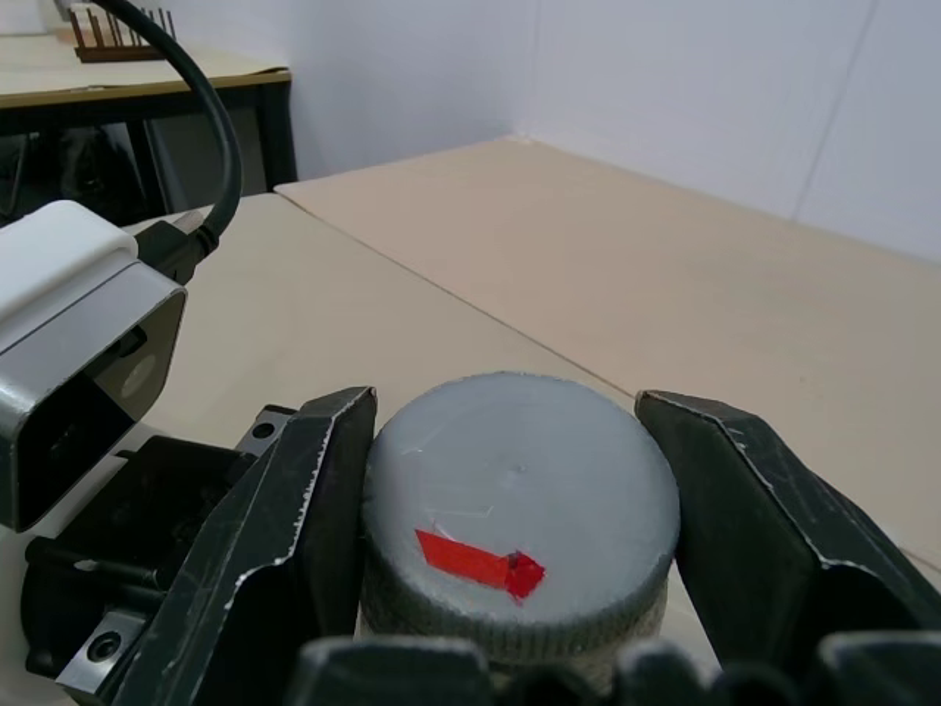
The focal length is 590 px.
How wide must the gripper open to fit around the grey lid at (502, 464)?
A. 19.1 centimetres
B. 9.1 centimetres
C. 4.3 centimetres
C
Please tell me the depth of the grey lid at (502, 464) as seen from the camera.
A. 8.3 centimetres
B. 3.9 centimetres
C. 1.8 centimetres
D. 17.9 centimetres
A
